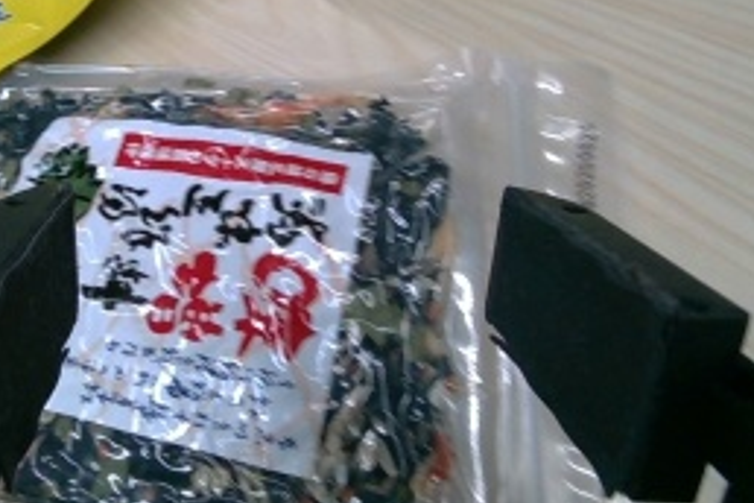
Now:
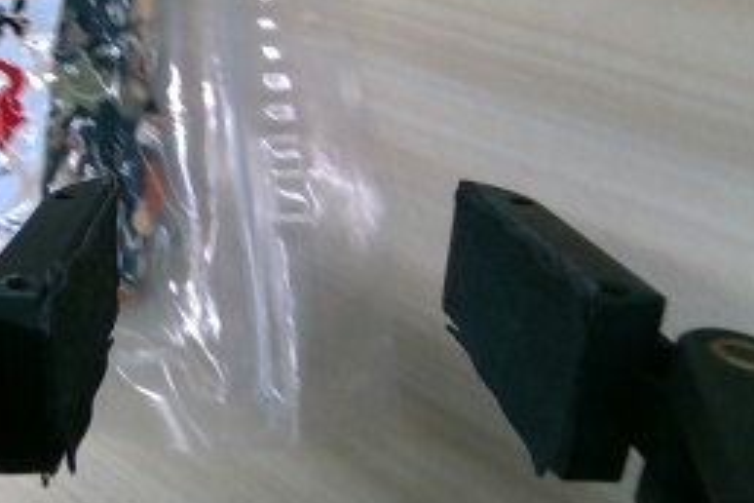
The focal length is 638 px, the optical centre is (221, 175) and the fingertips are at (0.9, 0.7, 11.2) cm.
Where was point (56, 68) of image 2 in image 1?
[351, 290]
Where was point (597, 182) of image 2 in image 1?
out of view
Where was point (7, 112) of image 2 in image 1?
[297, 319]
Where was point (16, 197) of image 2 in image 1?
[296, 415]
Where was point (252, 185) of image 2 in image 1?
[546, 495]
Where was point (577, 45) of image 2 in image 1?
out of view
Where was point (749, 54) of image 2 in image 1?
out of view
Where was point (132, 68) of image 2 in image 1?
[428, 316]
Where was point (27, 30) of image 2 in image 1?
[325, 238]
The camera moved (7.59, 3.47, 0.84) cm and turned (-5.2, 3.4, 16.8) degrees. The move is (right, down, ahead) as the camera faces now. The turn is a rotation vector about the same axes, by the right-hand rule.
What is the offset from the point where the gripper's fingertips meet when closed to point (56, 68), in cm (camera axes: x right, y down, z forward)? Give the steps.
Same point in image 1: (351, 290)
Lens distortion: small
Corrected for the turn = (351, 290) rotated by (5.2, -3.4, -16.8) degrees = (330, 195)
Shift in x = 330 - 56 = 274 px
Pixels from centre = 330 - 221 = 109 px
Depth = (focal length * move right - pixels from centre * move ahead) / shift = (638 * 7.59 - 109 * 0.84) / 274 = (4842.42 - 91.56) / 274 = 4750.86 / 274 = 17.3 cm
Right of the camera = (x - centre x) * depth / focal length = (56 - 221) * 17.3 / 638 = -4.5 cm
Down from the camera = (y - centre y) * depth / focal length = (68 - 175) * 17.3 / 638 = -2.9 cm
From the fingertips = (right, down, depth) - fingertips = (-4.5, -2.9, 17.3) - (0.9, 0.7, 11.2) = (-5.4, -3.6, 6.1) cm
Between the fingers? no
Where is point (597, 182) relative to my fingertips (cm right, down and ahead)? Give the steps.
Same point in image 1: out of view, so can't triangulate
Estimated depth: about 13.7 cm
Right of the camera = (x - centre x) * depth / focal length = (597 - 221) * 13.7 / 638 = 8.1 cm
Down from the camera = (y - centre y) * depth / focal length = (182 - 175) * 13.7 / 638 = 0.2 cm
From the fingertips = (right, down, depth) - fingertips = (8.1, 0.2, 13.7) - (0.9, 0.7, 11.2) = (7.2, -0.5, 2.5) cm
Between the fingers? no
